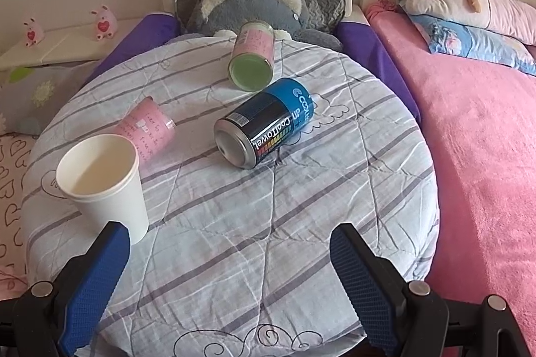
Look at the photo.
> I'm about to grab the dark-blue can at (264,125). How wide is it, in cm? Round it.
Just about 6 centimeters.
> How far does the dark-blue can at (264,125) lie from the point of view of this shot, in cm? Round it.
I'd say 31 centimeters.
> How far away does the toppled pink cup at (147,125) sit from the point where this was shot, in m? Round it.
It's about 0.32 meters away.
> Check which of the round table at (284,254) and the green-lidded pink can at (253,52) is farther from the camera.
The green-lidded pink can is the more distant one.
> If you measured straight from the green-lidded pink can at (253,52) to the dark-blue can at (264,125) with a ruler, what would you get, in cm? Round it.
roughly 15 centimeters
